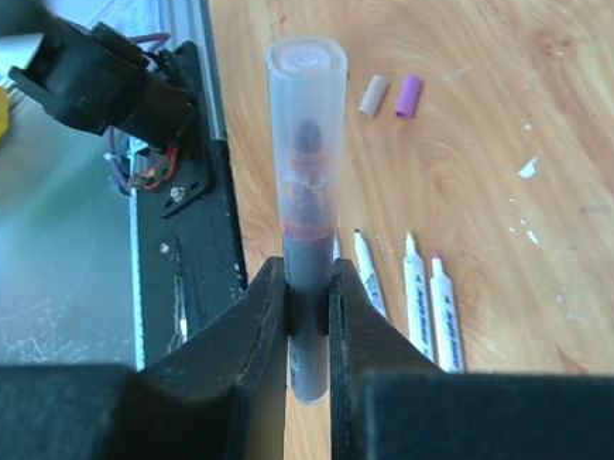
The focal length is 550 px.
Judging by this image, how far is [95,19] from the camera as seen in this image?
784 mm

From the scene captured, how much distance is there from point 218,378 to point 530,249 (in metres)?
0.270

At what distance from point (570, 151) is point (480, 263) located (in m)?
0.083

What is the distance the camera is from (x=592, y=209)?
290 mm

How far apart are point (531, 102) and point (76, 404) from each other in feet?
1.135

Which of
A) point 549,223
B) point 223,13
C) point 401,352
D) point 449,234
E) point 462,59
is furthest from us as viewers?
point 223,13

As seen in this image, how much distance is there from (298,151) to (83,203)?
23.74 inches

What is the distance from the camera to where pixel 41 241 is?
674mm

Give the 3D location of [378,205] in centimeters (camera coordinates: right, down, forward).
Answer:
(5.0, -1.7, 38.1)

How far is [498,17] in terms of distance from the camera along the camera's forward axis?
36.2 centimetres

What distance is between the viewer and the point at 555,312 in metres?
0.288

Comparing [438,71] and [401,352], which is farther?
[438,71]

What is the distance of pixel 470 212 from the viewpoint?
336 millimetres

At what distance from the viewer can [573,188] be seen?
30.0 cm

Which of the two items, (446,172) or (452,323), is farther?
(446,172)

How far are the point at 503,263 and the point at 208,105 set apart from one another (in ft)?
1.121

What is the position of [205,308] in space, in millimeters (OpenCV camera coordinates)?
(-83, 64, 459)

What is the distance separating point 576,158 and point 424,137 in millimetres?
104

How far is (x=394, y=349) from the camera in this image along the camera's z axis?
86 millimetres

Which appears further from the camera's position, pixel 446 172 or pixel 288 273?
pixel 446 172

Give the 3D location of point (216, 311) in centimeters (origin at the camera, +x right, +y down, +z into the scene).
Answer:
(-7.2, 6.5, 45.0)

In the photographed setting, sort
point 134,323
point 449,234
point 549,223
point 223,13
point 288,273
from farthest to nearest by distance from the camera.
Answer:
point 223,13 > point 134,323 > point 449,234 > point 549,223 > point 288,273

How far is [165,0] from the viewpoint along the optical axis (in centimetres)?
67.1
